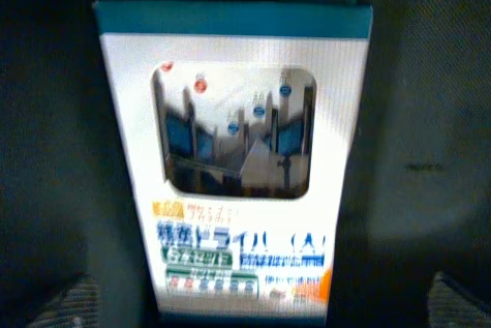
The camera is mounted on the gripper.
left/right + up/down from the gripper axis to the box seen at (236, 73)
Left by 0.011m, then up by 0.055m.
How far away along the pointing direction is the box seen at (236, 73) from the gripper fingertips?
Around 0.032m.
